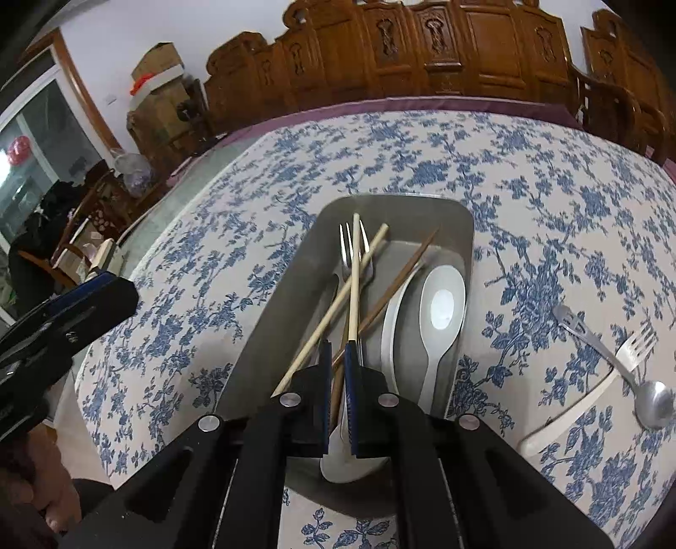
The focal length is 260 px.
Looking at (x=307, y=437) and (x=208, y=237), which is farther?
(x=208, y=237)

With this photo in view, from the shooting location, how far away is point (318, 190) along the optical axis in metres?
0.340

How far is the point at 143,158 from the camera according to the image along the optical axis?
49.35 inches

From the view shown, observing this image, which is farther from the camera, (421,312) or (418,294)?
(418,294)

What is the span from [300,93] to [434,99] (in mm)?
719

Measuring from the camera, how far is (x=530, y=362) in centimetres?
13.8

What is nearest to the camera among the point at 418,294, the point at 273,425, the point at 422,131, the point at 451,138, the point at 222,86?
the point at 273,425

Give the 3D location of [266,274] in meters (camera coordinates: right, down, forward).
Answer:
(-0.074, -0.012, 0.267)

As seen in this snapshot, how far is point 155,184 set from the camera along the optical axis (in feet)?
4.421

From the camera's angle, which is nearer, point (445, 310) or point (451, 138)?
point (445, 310)

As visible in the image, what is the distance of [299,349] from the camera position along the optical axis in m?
0.202

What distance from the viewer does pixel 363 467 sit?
0.368 feet

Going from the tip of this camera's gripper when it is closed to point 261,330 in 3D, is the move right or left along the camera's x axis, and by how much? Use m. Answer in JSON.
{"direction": "left", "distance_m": 0.050}

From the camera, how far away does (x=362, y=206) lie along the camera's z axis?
21.7cm

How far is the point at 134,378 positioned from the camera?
0.241 m

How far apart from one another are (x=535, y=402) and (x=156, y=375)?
35.6 centimetres

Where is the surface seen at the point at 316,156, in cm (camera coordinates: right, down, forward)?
(-3.5, -22.4, 41.6)

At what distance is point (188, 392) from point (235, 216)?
0.265 meters

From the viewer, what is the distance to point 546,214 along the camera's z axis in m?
0.201

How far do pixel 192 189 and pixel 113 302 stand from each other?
60.5 cm

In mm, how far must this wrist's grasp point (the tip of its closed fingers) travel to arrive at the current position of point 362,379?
37

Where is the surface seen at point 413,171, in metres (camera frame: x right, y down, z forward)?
(0.101, -0.148, 0.306)

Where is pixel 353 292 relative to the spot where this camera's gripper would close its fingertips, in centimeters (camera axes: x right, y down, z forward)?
(1.1, -3.1, 5.6)

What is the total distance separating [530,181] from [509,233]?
0.111 m

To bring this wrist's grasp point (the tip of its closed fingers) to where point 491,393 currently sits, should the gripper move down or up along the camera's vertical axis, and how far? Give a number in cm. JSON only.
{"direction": "down", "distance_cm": 3.4}

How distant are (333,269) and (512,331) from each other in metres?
0.162

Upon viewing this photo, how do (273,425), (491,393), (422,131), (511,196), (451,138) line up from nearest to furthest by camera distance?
1. (273,425)
2. (491,393)
3. (511,196)
4. (451,138)
5. (422,131)
